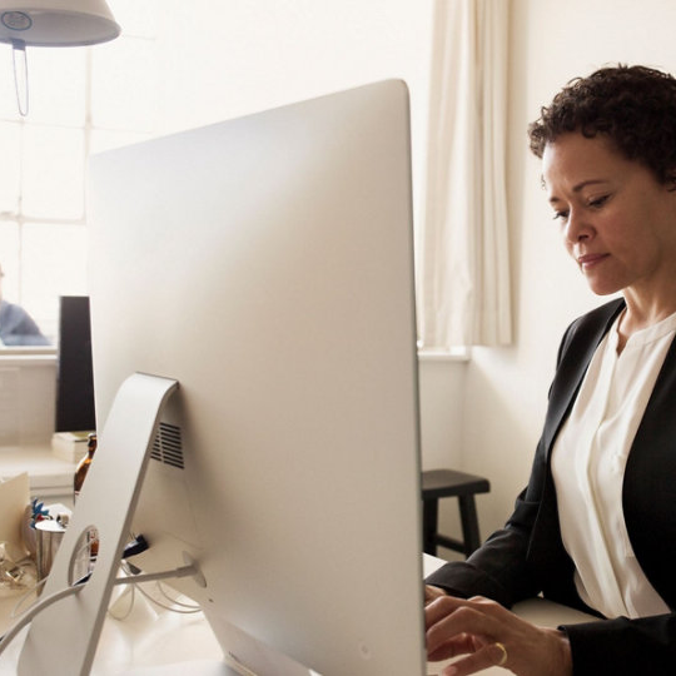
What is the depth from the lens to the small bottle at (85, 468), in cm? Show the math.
Opposite edges: (96, 435), (73, 497)
True span across the line of sight ≈ 10.0 cm
Span in the image = sqrt((96 - 73)^2 + (497 - 435)^2) = 66 px
Focal length ≈ 960 px
Distance = focal length * true span / span in the image = 960 * 10.0 / 66 = 145.5 cm
